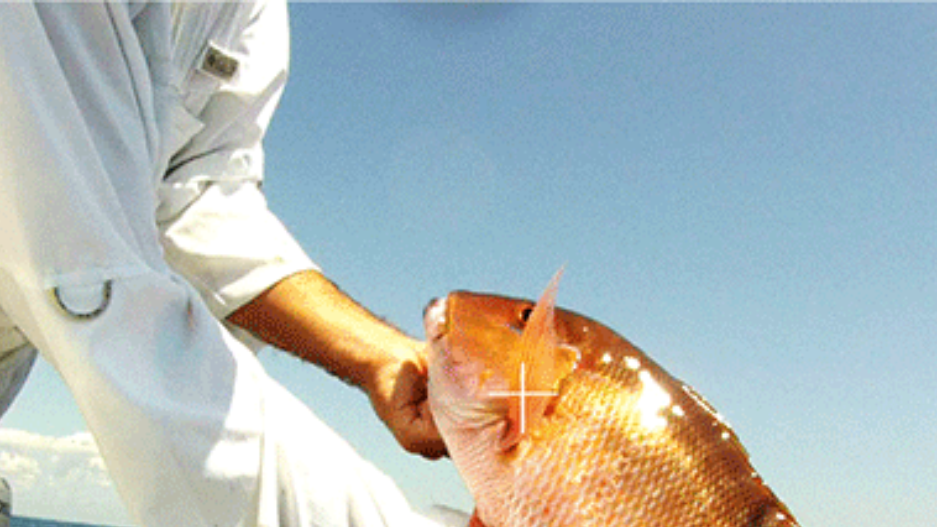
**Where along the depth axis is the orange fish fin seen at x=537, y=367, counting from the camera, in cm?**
approx. 118.4 cm

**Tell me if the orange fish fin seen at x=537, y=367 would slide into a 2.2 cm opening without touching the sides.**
no

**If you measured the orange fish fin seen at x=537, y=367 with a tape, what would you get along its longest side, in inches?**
approx. 6.4 in

